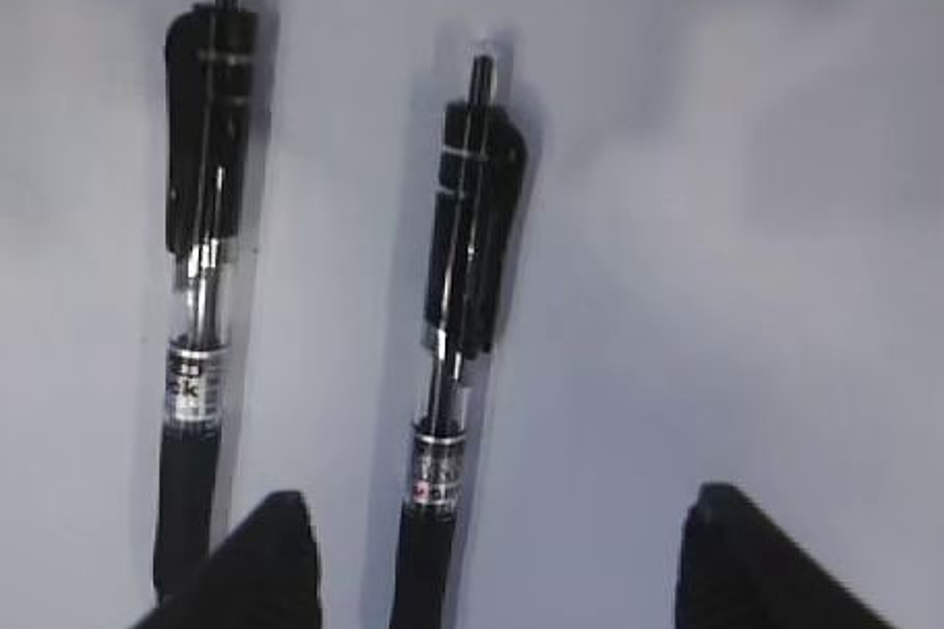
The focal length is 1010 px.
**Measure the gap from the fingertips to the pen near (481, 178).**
8.2 cm

